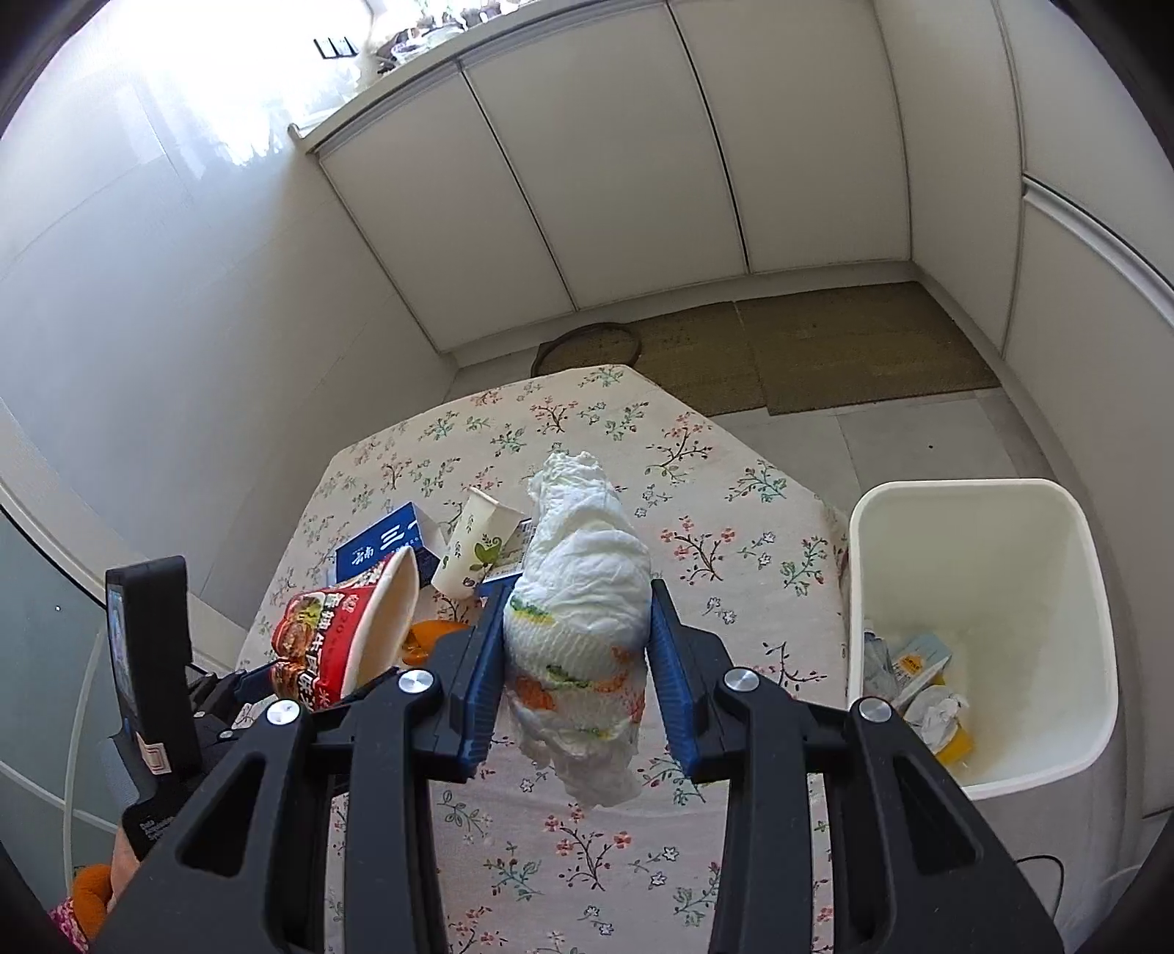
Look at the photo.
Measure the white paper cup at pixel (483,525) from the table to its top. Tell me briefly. I'd say 6.6 centimetres.
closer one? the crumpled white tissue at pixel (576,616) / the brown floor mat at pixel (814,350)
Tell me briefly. The crumpled white tissue is nearer.
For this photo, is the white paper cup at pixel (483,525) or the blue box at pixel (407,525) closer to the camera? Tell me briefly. The white paper cup is nearer the lens.
